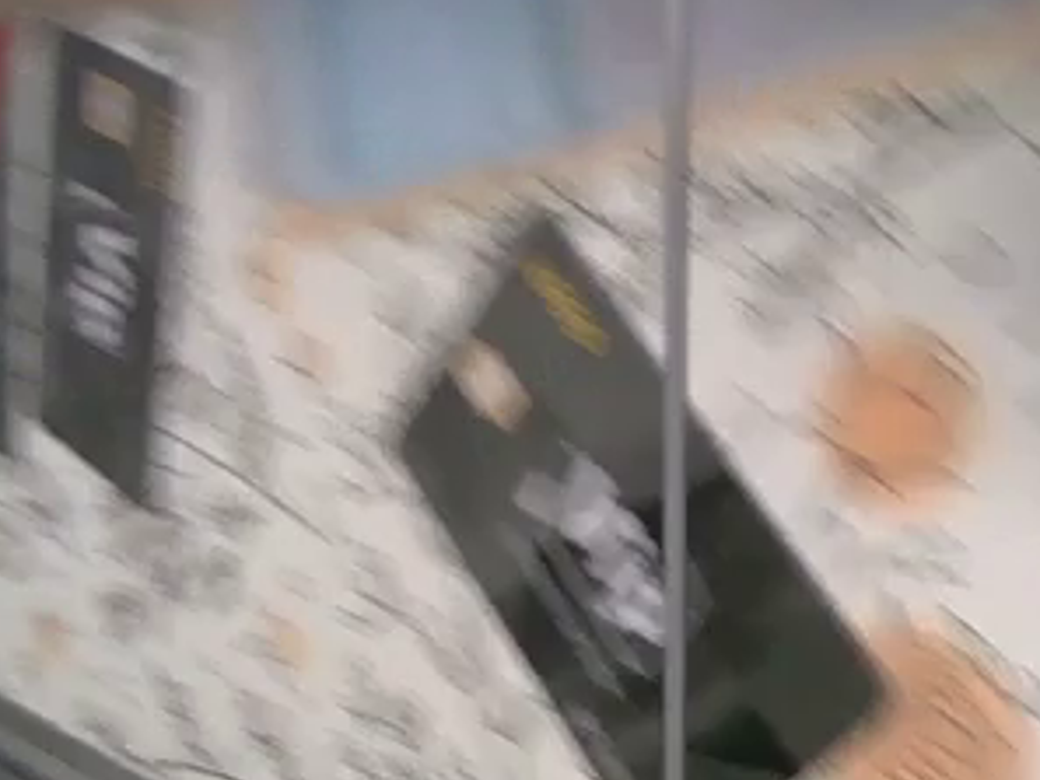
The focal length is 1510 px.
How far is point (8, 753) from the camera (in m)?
0.366
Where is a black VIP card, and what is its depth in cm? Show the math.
Location: (117, 106)
Opposite edges: (100, 472), (119, 52)
Span in pixels = sqrt((119 - 100)**2 + (472 - 52)**2) = 420 px
Actual span ~ 8.5 cm
Distance = focal length * actual span / span in pixels = 1510 * 8.5 / 420 = 30.6 cm
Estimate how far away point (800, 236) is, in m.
0.181
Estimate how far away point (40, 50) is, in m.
0.297
